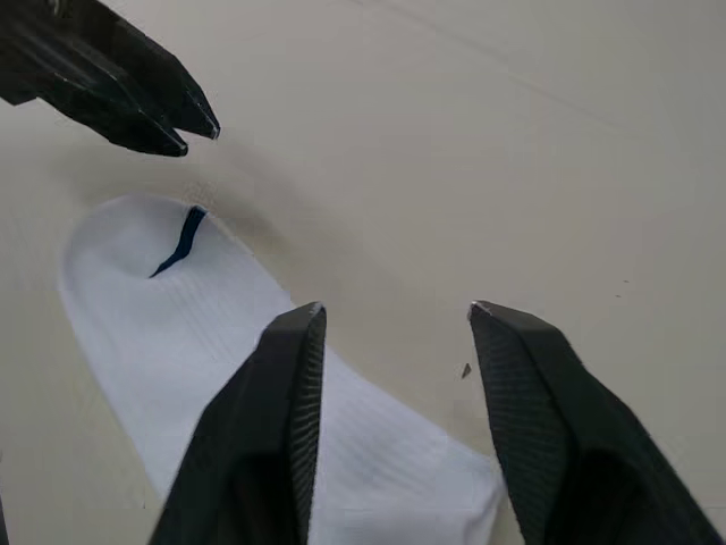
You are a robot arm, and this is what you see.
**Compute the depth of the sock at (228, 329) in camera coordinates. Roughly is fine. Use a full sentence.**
In camera coordinates, the sock at (228, 329) has a depth of 21 cm.

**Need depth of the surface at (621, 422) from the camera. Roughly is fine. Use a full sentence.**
The z-distance from the camera to the surface at (621, 422) is 6 cm.

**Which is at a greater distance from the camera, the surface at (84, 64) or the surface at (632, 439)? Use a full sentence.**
Of the pair the surface at (84, 64) and the surface at (632, 439), the one farther out is the surface at (84, 64).

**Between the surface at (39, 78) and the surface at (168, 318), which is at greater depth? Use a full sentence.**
Looking at the surface at (39, 78) and the surface at (168, 318), the one further back is the surface at (168, 318).

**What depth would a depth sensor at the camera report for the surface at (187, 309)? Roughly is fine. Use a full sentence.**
In camera coordinates, the surface at (187, 309) has a depth of 22 cm.

